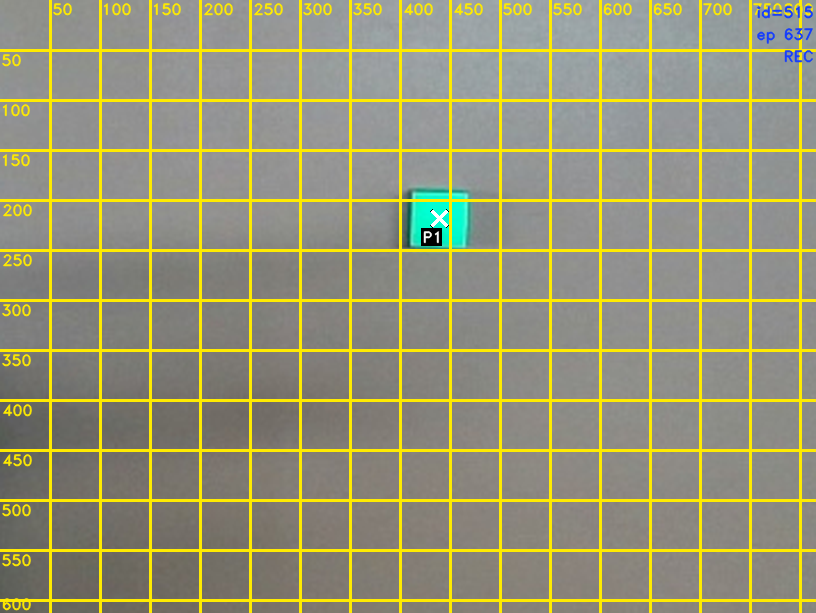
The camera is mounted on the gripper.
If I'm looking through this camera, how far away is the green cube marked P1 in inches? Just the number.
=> 22.3
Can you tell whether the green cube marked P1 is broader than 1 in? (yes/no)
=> Yes.
